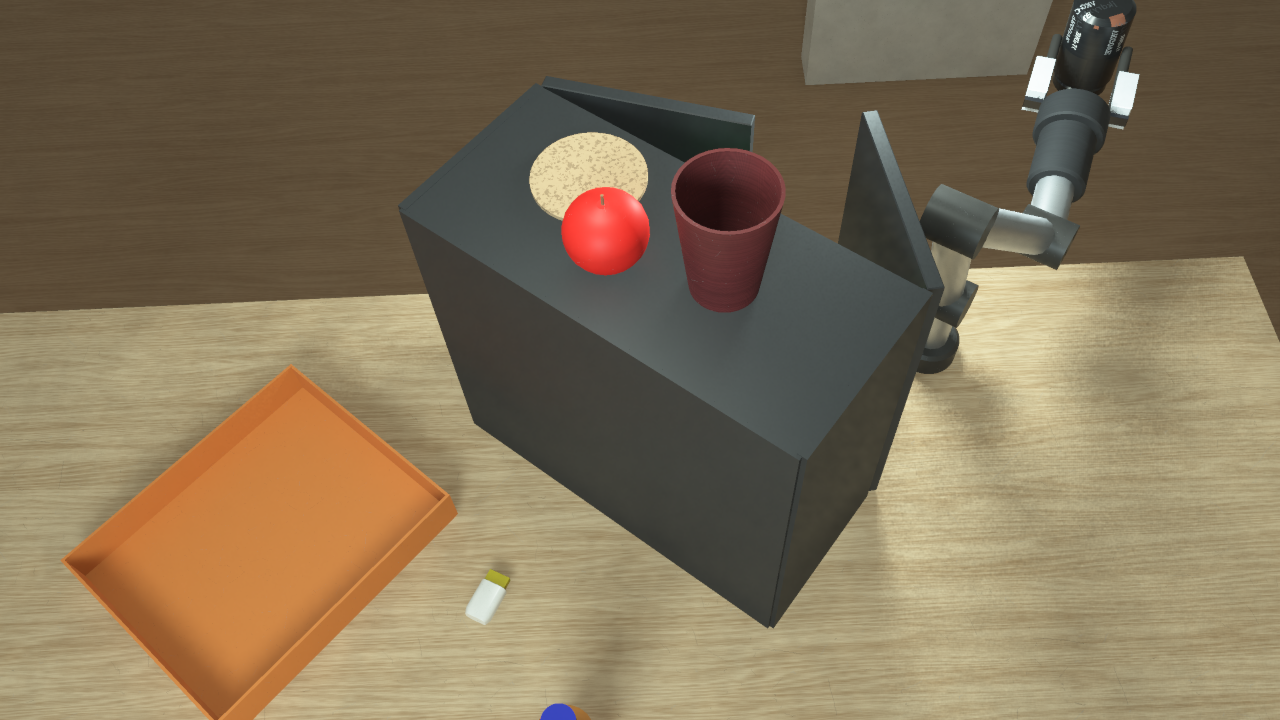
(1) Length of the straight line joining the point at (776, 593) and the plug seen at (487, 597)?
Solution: Roughly 0.300 meters in a straight line.
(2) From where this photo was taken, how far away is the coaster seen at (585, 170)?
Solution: Depth: 0.914 meters.
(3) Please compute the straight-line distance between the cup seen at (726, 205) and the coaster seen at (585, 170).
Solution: roughly 0.157 meters
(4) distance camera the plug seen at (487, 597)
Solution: Estimated at 1.084 meters.
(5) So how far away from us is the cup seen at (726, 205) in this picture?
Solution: I'd estimate 0.816 meters.
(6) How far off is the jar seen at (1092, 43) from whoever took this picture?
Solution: Looks like 1.216 meters.
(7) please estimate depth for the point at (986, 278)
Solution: Somewhere near 1.297 meters.
